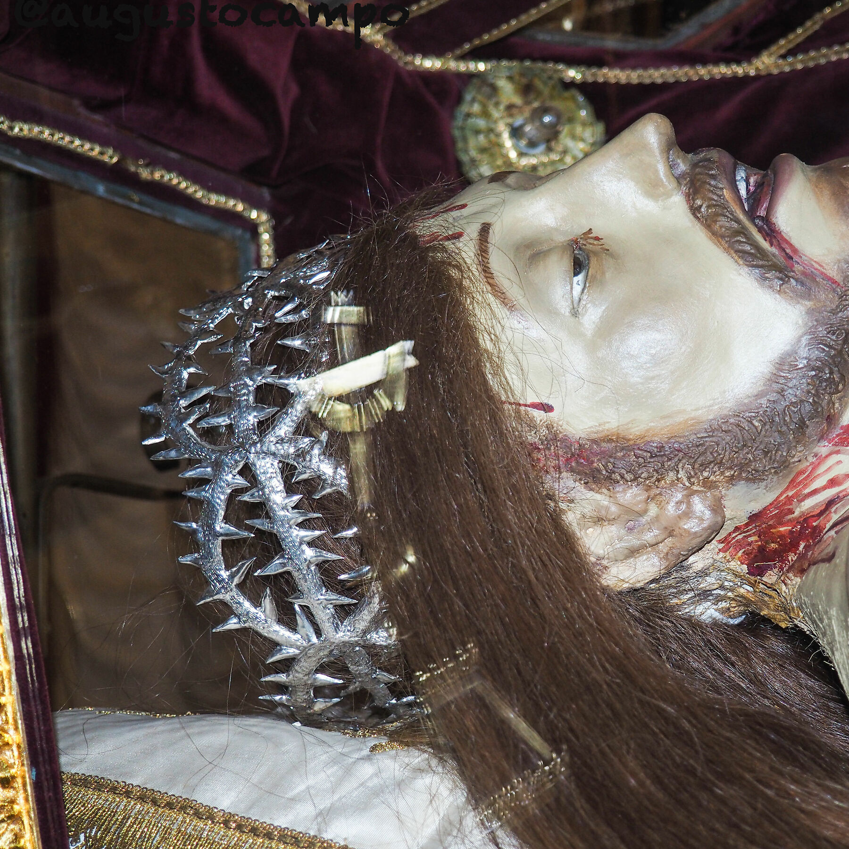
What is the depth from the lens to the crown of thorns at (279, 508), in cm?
79.5
